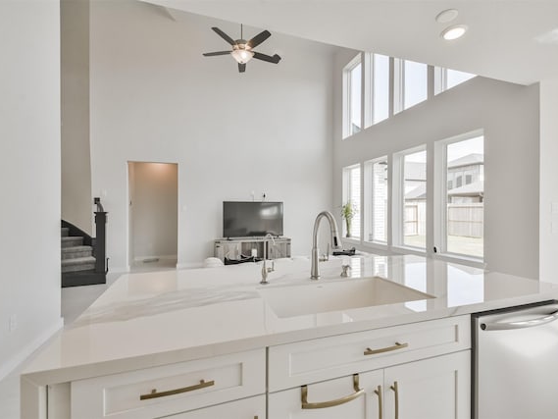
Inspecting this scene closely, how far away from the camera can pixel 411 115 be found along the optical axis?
479 cm

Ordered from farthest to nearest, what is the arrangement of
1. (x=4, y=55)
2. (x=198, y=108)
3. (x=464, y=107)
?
(x=198, y=108)
(x=464, y=107)
(x=4, y=55)

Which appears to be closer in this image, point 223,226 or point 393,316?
point 393,316

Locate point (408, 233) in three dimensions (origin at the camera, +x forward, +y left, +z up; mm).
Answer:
(5045, -2230, -407)

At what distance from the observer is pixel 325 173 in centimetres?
760

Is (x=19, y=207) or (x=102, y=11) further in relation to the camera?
(x=102, y=11)

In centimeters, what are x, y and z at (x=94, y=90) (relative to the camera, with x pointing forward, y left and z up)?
(618, 378, 244)

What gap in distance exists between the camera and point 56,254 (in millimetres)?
3190

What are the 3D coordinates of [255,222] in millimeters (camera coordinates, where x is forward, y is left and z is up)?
(6908, 541, -299)

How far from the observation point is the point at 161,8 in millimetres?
6407

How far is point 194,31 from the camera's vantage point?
677 centimetres

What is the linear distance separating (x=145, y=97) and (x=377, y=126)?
490 cm

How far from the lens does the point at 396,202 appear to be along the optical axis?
5.25 m

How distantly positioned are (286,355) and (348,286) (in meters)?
0.75

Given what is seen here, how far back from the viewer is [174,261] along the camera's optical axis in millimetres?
7214

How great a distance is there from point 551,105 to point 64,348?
426 cm

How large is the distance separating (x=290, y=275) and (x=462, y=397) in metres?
0.90

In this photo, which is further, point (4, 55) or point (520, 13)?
point (4, 55)

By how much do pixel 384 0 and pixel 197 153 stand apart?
219 inches

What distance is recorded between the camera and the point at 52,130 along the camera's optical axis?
3043mm

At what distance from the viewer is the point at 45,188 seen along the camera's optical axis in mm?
2919

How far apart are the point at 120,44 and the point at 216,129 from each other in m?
2.54

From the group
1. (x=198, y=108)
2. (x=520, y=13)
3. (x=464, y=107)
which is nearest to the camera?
(x=520, y=13)
